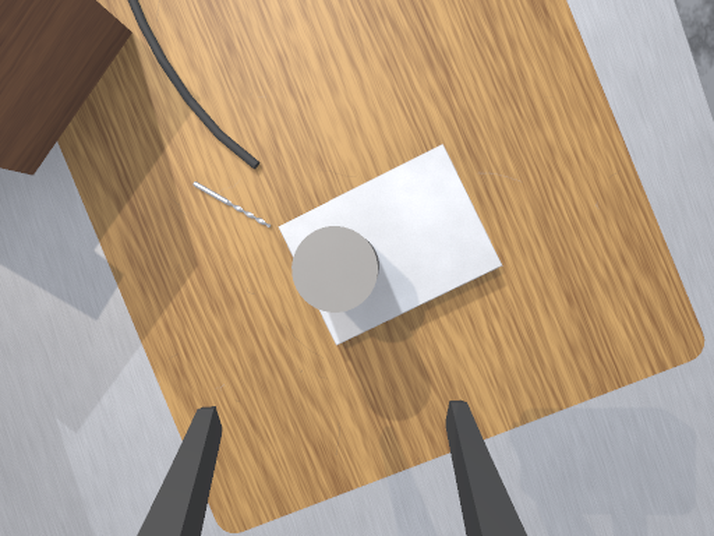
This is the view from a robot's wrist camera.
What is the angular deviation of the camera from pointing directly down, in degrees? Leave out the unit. 4
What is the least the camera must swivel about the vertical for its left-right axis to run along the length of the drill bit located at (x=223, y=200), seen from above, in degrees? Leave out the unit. 29
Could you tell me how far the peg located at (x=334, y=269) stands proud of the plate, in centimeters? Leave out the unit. 6.1
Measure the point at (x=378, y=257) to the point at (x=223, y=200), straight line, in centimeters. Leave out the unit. 9.9
